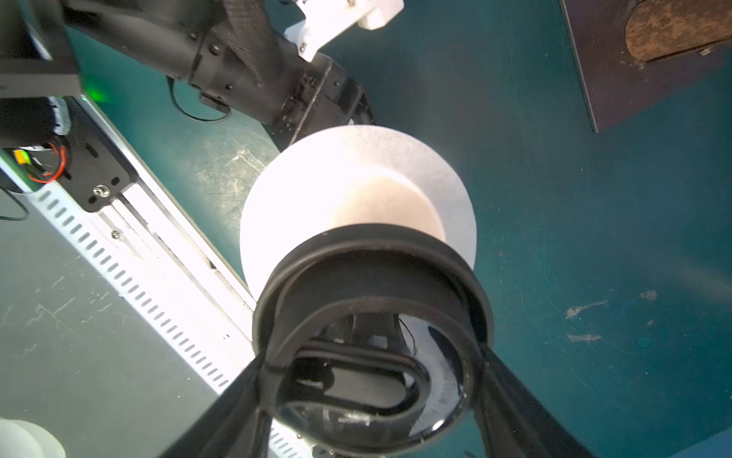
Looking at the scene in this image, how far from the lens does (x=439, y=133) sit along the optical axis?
28.6cm

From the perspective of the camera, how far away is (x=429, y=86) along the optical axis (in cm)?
27.5

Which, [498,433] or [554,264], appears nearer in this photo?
[498,433]

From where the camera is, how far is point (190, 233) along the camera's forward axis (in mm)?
304

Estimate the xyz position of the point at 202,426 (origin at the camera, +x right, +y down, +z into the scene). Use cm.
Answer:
(-4.2, 4.9, 6.6)

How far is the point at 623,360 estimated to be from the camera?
1.203 ft

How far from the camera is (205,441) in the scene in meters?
0.06

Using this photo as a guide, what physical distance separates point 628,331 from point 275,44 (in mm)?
522

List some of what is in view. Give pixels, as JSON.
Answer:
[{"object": "black round lid", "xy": [368, 245]}]

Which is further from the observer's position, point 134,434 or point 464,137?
point 134,434

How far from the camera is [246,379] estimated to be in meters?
0.08

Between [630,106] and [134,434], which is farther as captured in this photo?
[134,434]

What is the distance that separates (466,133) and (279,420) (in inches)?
11.50

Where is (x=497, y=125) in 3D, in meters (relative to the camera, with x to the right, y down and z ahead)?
(0.148, -0.102, 0.286)

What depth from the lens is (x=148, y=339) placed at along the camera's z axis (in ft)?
1.09

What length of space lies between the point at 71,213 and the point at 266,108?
30.4cm

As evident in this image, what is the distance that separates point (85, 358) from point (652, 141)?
2.436ft

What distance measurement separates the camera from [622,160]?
0.30m
